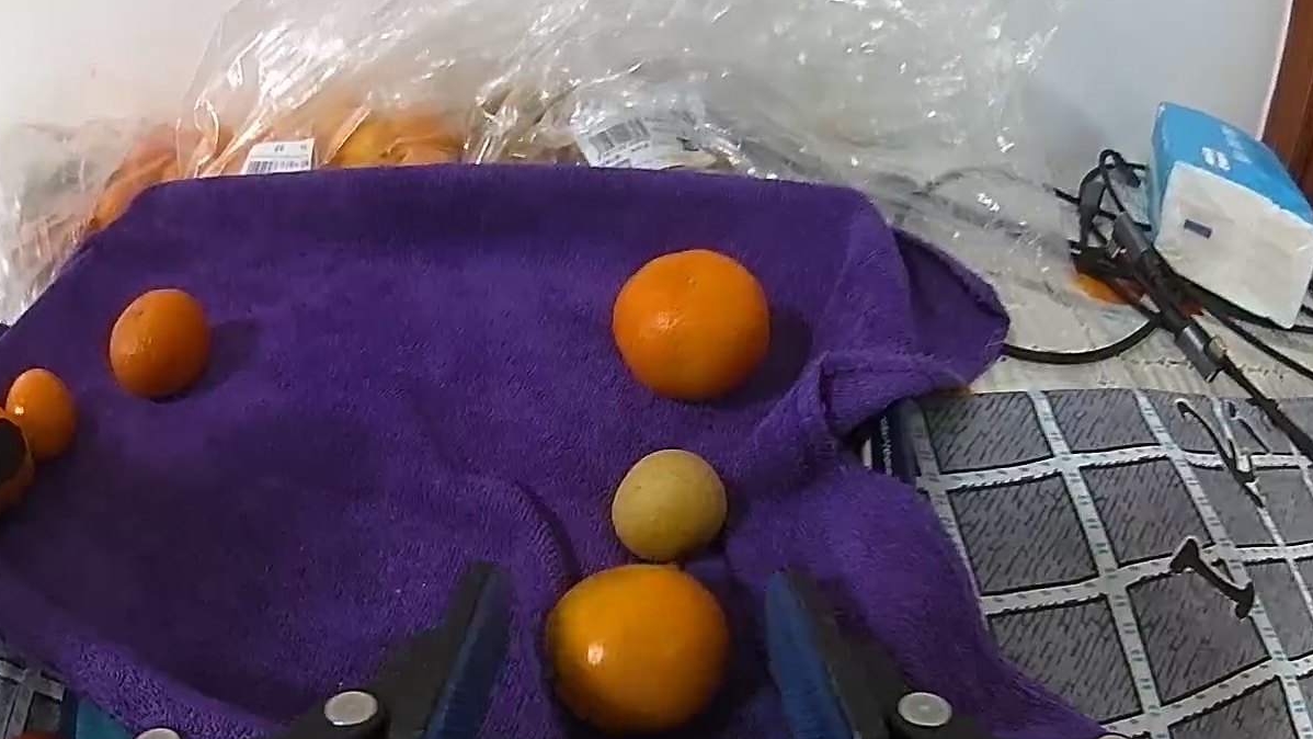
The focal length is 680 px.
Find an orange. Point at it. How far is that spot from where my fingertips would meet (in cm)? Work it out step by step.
Where the fingertips would meet: pixel (641, 594), depth ~ 12.9 cm
Orange: pixel (693, 317), depth ~ 16.9 cm
Forward = object depth - fingertip depth = 16.9 - 12.9 = 4.0 cm
Right of the fingertips ~ 1.3 cm
Down from the fingertips ~ -5.9 cm
Straight-line distance = sqrt(forward**2 + right**2 + down**2) = sqrt(4.0**2 + 1.3**2 + (-5.9)**2) = 7.2 cm
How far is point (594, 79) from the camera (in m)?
0.260
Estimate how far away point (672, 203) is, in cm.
22.0
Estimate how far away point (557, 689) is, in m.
0.117
